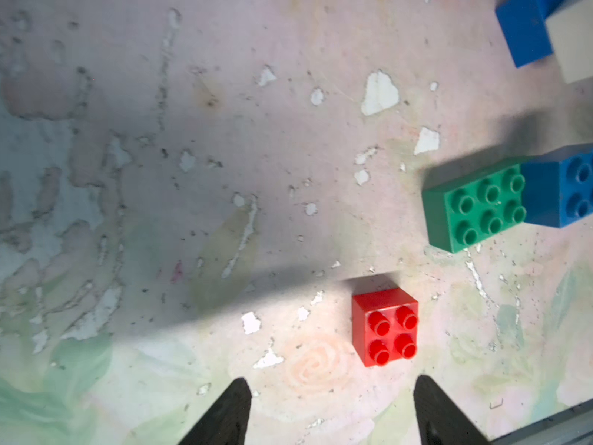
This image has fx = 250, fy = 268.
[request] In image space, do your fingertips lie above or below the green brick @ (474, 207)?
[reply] below
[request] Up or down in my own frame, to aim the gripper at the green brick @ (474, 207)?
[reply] up
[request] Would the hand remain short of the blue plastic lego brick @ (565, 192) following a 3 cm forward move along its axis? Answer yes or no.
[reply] yes
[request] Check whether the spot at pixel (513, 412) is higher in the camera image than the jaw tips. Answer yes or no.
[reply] no
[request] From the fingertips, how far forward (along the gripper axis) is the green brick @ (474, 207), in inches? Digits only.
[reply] 2.4
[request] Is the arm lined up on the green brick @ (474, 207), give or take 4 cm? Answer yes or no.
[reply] no
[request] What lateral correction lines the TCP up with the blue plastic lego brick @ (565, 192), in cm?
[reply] 11.2 right
